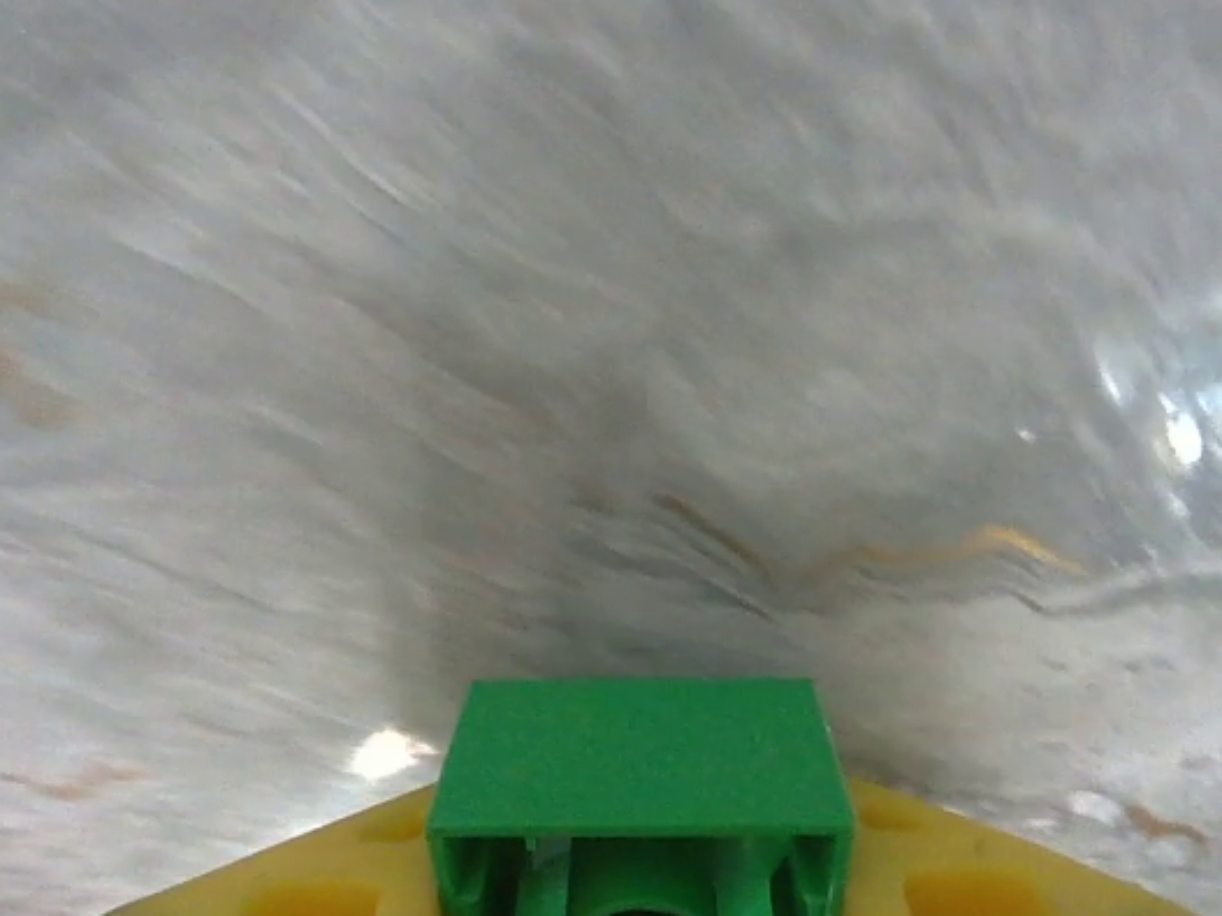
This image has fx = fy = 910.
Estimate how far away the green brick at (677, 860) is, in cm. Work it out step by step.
True span ~ 3.1 cm
Endpoints: (434, 860), (847, 860)
Apparent span = 847 - 434 = 413 px
Depth = focal length * true span / apparent span = 910 * 3.1 / 413 = 6.8 cm
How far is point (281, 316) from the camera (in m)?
0.08
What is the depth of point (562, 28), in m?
0.07
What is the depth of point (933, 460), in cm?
8.5
